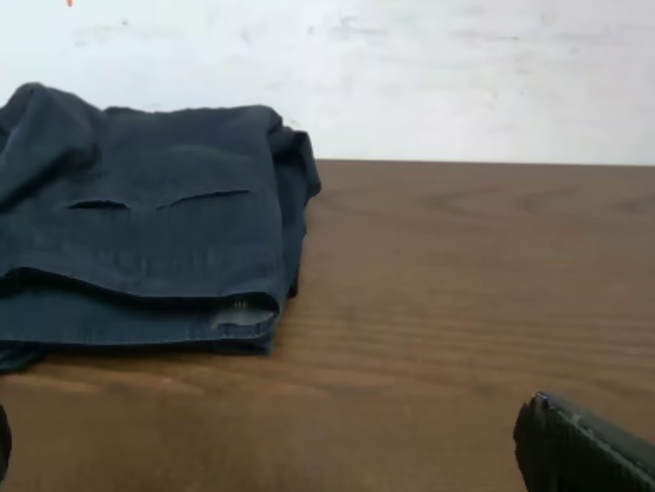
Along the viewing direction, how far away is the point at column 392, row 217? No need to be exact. 52 centimetres
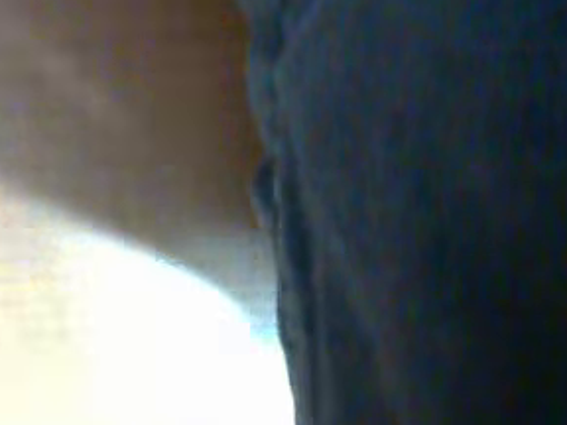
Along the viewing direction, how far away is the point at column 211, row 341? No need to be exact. 10 centimetres
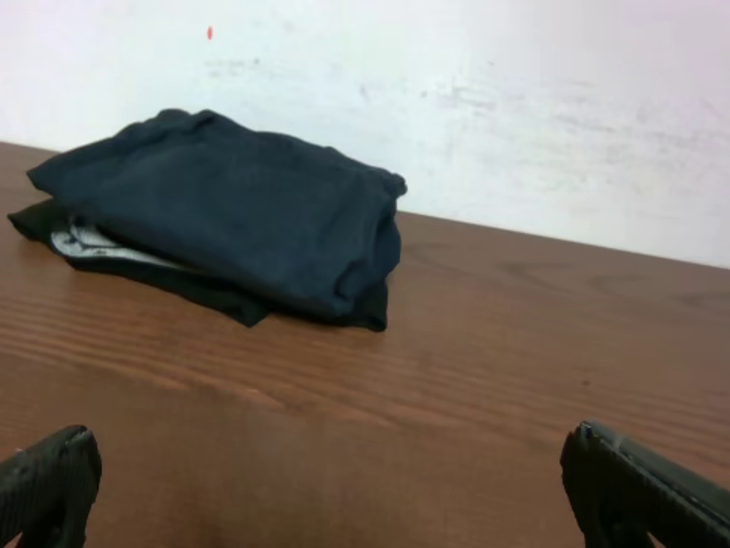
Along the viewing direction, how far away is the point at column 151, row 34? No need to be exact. 52 centimetres
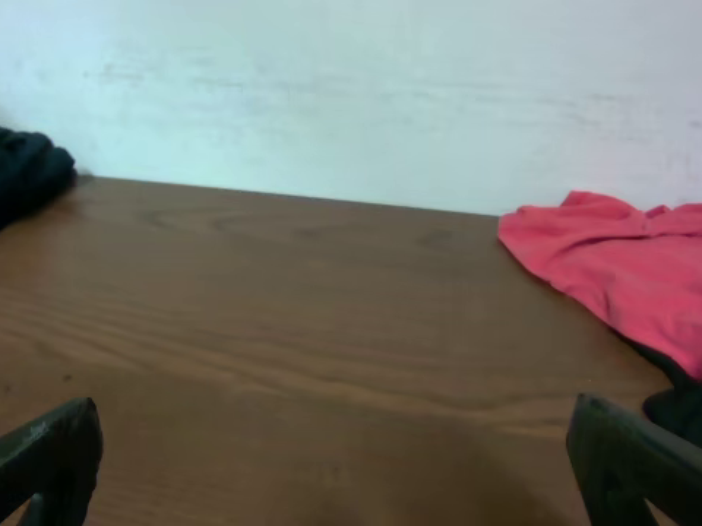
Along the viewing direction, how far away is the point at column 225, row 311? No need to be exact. 41 centimetres
